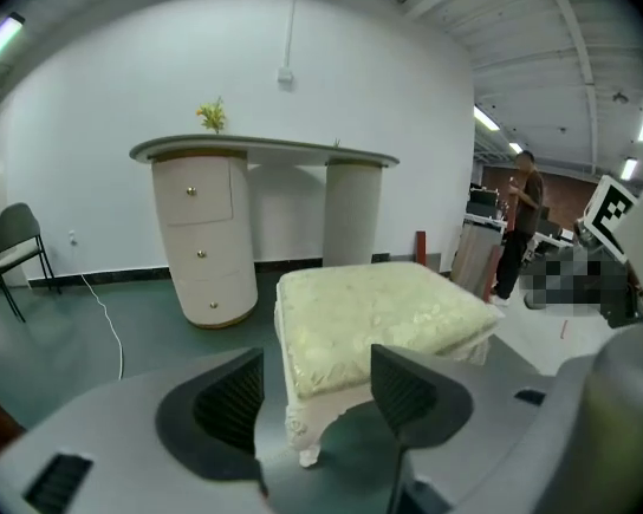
Prompt: Between the dressing table located at (219, 209) and the stool located at (370, 317), how far is it (millimeters)?
Response: 605 millimetres

Prompt: How distant is pixel (267, 151) from pixel (277, 248) (millimeters)?
Response: Somewhere around 687 millimetres.

Prompt: Find out if pixel (277, 248) is farther than 2900 millimetres from the camera
Response: no

Prompt: If I'm looking through this camera, how far away is the stool located at (370, 317) (millimeters)?
Response: Around 226 millimetres.

Prompt: Depth to the dressing table located at (219, 209), please. Use millimeters.
Response: Around 573 millimetres.

